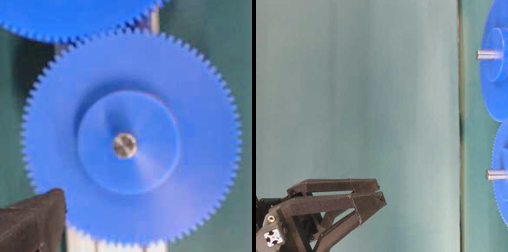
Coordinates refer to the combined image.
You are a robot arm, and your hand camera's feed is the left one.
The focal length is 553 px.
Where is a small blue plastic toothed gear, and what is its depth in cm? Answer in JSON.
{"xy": [131, 135], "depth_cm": 28.0}
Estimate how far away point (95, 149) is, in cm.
30.0
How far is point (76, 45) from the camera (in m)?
0.307
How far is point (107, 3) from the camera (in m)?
0.316
